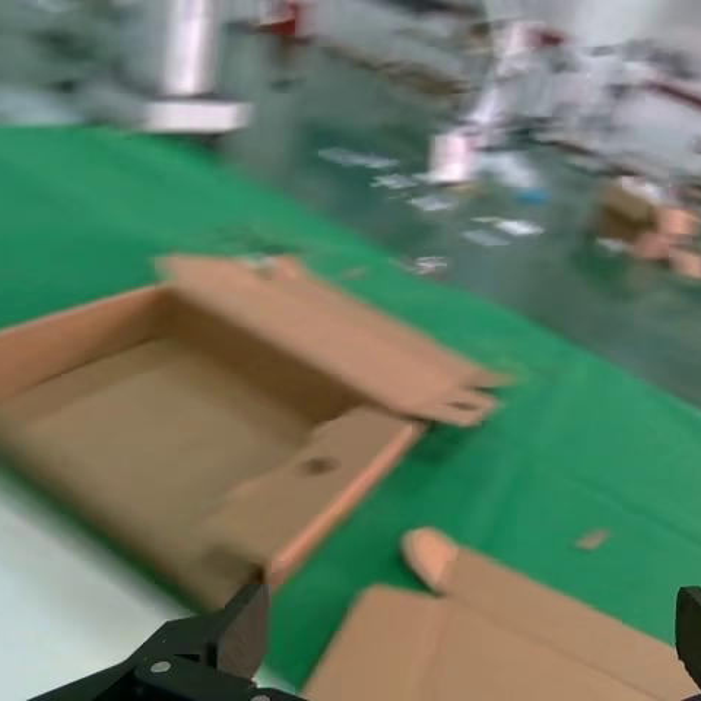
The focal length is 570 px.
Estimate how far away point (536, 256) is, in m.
3.56
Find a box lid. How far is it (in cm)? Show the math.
Location: (333, 336)
Endpoints: (186, 255), (485, 415)
Size in the image = √((485 - 186)² + (415 - 255)²) = 339 px
Actual size ≈ 32.9 cm
Distance from the camera = focal length · actual size / size in the image = 570 · 32.9 / 339 = 55.3 cm
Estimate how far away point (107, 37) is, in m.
3.84
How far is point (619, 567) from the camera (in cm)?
45.7
